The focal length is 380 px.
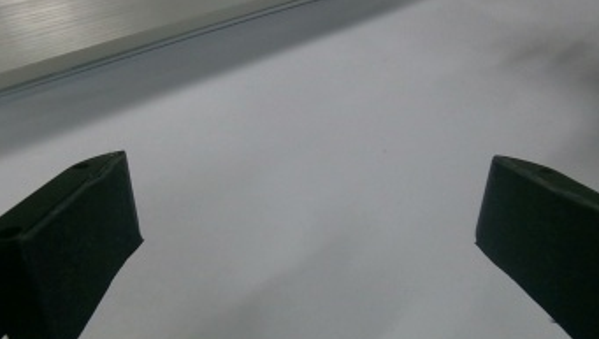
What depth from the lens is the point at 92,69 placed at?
22.5 centimetres

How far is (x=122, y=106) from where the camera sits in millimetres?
209

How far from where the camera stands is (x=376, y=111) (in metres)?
0.240

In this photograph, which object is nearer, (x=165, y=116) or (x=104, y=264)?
(x=104, y=264)

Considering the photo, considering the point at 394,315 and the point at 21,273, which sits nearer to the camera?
the point at 21,273

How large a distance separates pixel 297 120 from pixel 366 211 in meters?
0.070

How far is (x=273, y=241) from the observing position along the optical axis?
168 millimetres

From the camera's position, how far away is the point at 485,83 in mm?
281

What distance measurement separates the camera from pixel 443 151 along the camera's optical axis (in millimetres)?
225

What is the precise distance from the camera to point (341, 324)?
149 millimetres

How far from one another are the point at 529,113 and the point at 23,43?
31.8 cm

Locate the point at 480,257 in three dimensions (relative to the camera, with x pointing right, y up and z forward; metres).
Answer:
(0.084, -0.041, 0.181)

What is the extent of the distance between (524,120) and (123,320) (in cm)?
26.1

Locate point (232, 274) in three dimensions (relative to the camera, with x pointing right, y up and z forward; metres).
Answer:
(-0.028, -0.043, 0.155)

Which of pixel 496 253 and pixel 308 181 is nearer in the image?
pixel 496 253

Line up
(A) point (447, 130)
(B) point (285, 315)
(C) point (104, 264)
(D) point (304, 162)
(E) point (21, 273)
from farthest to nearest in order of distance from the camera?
1. (A) point (447, 130)
2. (D) point (304, 162)
3. (B) point (285, 315)
4. (C) point (104, 264)
5. (E) point (21, 273)

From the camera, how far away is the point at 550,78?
300mm

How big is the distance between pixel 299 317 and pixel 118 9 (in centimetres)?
22.1

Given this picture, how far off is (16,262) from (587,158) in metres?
0.290

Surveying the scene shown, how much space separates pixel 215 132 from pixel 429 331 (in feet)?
0.461

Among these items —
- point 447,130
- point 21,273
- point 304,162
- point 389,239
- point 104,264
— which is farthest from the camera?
point 447,130

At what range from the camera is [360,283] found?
162 mm

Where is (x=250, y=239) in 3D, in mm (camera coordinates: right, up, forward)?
(-22, -31, 167)
